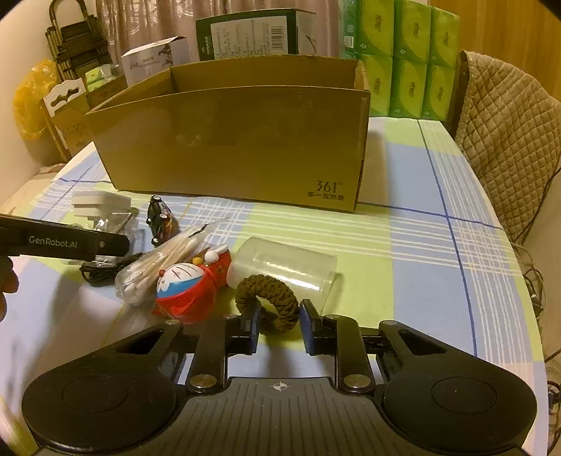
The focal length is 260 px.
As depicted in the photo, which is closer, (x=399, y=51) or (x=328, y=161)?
(x=328, y=161)

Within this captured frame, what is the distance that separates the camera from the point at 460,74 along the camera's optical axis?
401 mm

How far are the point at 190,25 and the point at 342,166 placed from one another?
5.307 feet

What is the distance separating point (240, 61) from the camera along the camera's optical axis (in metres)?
0.343

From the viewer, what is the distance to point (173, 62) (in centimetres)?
45.2

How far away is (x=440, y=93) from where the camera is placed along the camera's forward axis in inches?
16.27

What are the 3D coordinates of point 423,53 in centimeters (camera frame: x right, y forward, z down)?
(27.7, 34.9, -36.5)

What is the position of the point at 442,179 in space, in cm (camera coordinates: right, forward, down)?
(22.6, 30.8, -8.8)

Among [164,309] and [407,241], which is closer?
[164,309]

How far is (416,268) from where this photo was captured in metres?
0.213

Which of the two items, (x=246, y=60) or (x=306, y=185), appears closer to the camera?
(x=306, y=185)

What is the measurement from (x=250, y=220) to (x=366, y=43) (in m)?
0.386

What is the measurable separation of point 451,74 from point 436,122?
122 mm

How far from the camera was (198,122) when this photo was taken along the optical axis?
0.726 ft

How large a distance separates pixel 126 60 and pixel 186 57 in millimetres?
150

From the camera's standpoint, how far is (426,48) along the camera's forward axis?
13.43 inches

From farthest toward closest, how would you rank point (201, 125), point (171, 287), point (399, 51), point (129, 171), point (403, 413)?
1. point (399, 51)
2. point (129, 171)
3. point (201, 125)
4. point (171, 287)
5. point (403, 413)

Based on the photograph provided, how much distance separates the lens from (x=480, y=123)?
1.480 feet

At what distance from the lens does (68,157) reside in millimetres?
1034

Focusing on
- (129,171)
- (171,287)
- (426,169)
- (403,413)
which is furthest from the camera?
(426,169)

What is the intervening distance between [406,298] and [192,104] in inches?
9.90

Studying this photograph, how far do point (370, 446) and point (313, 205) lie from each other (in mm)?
247

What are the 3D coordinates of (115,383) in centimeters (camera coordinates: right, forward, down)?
(-4.1, 4.9, 3.5)
